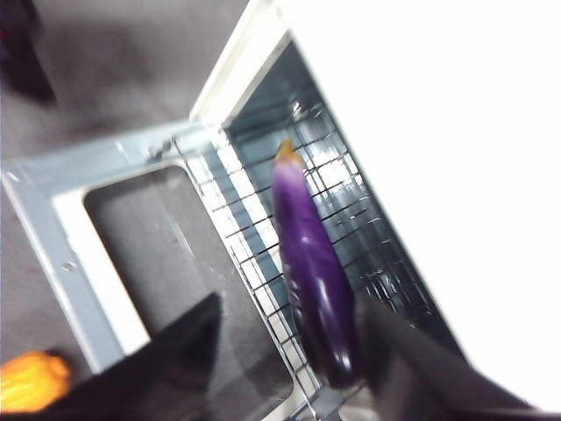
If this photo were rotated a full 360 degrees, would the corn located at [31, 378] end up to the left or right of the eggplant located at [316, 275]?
left
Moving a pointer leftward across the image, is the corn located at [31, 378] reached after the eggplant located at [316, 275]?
yes
